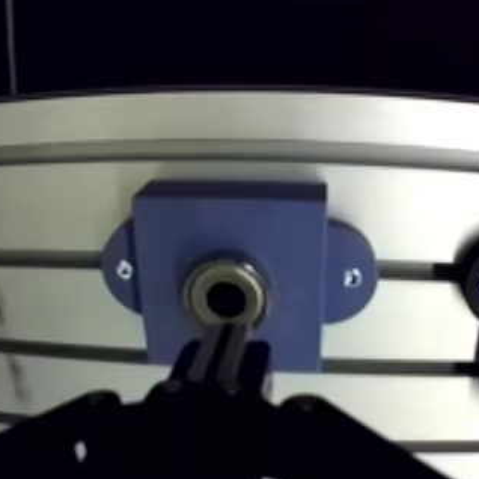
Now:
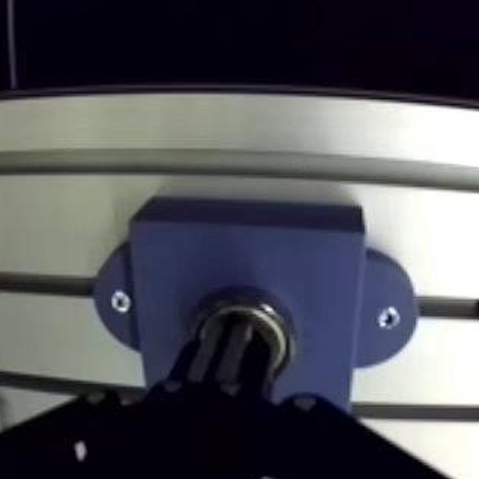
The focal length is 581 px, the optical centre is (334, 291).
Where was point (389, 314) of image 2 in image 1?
[353, 274]
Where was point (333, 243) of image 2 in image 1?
[302, 213]
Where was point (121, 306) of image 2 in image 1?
[125, 274]
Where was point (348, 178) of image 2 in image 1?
[317, 159]
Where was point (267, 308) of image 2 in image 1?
[247, 266]
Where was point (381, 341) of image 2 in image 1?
[346, 299]
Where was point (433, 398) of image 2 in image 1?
[397, 353]
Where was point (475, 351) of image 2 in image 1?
[432, 309]
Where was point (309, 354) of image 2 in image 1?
[284, 311]
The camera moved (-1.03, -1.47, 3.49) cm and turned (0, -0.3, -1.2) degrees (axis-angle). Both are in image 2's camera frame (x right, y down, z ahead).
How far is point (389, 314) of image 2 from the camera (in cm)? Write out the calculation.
In image 1: (353, 274)
Lens distortion: small
Corrected for the turn = (353, 274) rotated by (0, 0.3, 1.2) degrees = (356, 274)
Disparity in y = 274 − 314 = -40 px
Pixels from centre = 274 − 291 = -17 px
Depth = (focal length × move down − pixels from centre × move ahead) ÷ disparity = (581 × (-1.47) − (-17) × 3.49) ÷ (-40) = (-854.07 − (-59.33)) ÷ (-40) = -794.74 ÷ (-40) = 19.9 cm
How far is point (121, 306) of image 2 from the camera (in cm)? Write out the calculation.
In image 1: (125, 274)
Lens distortion: too large to triangulate
Depth ≈ 20.3 cm
